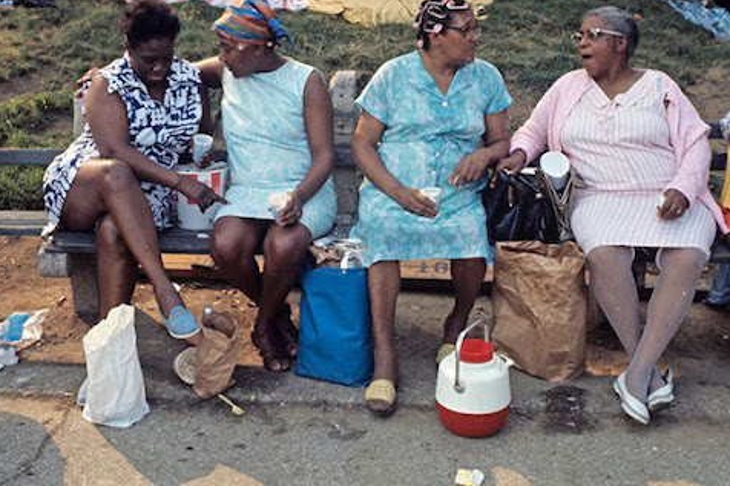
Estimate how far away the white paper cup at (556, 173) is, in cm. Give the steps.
Edges: (556, 151), (556, 191)
Physical size ≈ 16.4 cm
Size in the image = 191 - 151 = 40 px
Focal length ≈ 990 px
Distance = focal length * physical size / size in the image = 990 * 16.4 / 40 = 405.9 cm
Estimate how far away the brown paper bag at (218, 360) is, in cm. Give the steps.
Edges: (220, 312), (212, 397)
Physical size ≈ 32.2 cm
Size in the image = sqrt((220 - 212)^2 + (397 - 312)^2) = 85 px
Distance = focal length * physical size / size in the image = 990 * 32.2 / 85 = 375.0 cm
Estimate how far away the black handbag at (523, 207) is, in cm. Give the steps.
Edges: (485, 211), (560, 212)
Physical size ≈ 31.0 cm
Size in the image = sqrt((560 - 485)^2 + (212 - 211)^2) = 75 px
Distance = focal length * physical size / size in the image = 990 * 31.0 / 75 = 409.2 cm
